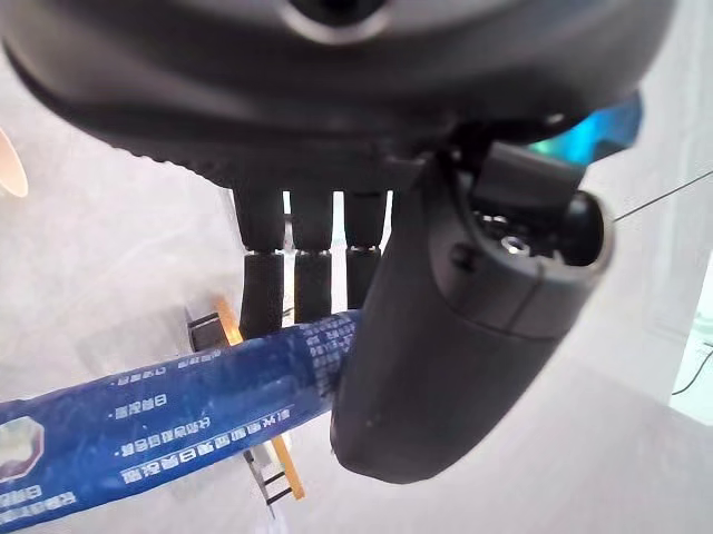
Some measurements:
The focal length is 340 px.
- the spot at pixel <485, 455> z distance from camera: 0.614 meters.
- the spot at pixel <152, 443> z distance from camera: 0.087 meters.
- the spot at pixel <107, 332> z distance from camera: 0.394 meters.
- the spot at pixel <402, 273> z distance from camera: 0.067 meters.
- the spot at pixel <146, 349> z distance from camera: 0.420 meters.
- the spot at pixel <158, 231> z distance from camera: 0.385 meters.
